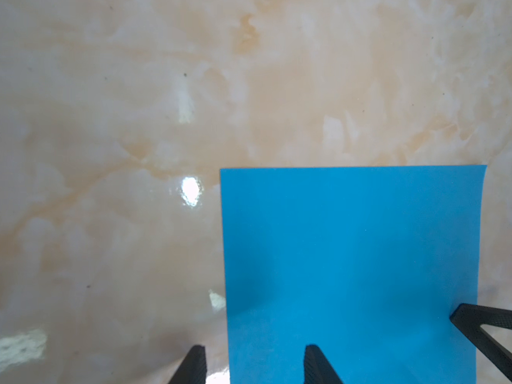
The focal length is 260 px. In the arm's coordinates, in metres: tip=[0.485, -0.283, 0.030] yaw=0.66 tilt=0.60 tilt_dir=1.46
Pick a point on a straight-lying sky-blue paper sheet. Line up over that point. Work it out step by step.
Straight-lying sky-blue paper sheet: pixel (353, 246)
Spot straight below the gripper: (240, 339)
Error right in the picture: about 0.063 m
Error up in the picture: about 0.034 m
Picture right, in the arm's axes = (cos(yaw), sin(yaw)) = (cos(0.66), sin(0.66)) = (0.790, 0.613)
Picture up, in the arm's axes = (-sin(yaw), cos(yaw)) = (-0.613, 0.790)
Move = error right * picture right + error up * picture up = 0.063 * (0.790, 0.613) + 0.034 * (-0.613, 0.790) = (0.029, 0.065) m
Goal = tip + move = (0.485, -0.283) + (0.029, 0.065) = (0.514, -0.218) m
Length of the move = sqrt(0.029^2 + 0.065^2) = 0.071 m
Lined up before moving (within 0.02 m)? 0.071 >= 0.02, so no
